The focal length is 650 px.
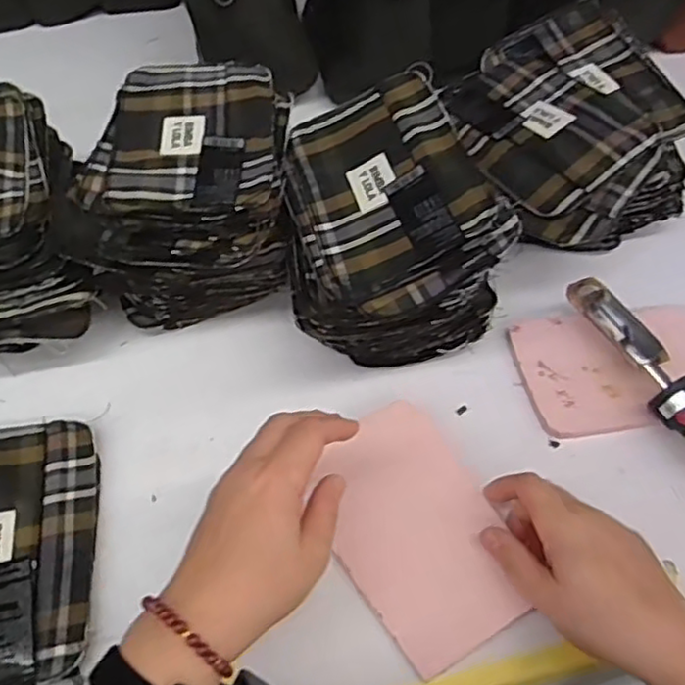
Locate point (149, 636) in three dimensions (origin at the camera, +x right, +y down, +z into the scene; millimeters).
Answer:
(-96, 146, 318)

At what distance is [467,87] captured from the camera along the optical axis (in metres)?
0.688

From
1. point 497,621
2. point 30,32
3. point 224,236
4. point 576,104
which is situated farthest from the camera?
point 30,32

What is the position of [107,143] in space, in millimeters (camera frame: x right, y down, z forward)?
(-193, -162, 525)

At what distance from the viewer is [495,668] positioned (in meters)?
0.420

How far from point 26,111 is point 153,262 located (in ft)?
0.803

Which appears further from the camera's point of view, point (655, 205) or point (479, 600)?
point (655, 205)

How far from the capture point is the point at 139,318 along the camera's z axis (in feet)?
1.898

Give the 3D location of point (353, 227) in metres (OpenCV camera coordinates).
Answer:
(0.007, -0.087, 0.501)

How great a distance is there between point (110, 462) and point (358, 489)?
0.196 meters

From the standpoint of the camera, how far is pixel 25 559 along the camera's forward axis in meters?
0.452

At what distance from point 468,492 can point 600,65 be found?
1.479ft

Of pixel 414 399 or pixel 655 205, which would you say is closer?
pixel 414 399

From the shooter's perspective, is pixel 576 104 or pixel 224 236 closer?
pixel 224 236

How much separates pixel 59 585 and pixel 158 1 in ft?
2.656

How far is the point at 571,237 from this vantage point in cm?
56.4

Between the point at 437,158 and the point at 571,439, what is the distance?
24.3cm

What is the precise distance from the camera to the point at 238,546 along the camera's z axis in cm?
33.6

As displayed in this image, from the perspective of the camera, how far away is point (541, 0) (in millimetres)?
714

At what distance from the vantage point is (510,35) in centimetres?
70.5

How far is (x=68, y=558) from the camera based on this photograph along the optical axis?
1.494 feet

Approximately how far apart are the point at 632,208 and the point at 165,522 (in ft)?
1.658

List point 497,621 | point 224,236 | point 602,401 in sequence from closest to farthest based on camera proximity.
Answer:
1. point 497,621
2. point 224,236
3. point 602,401
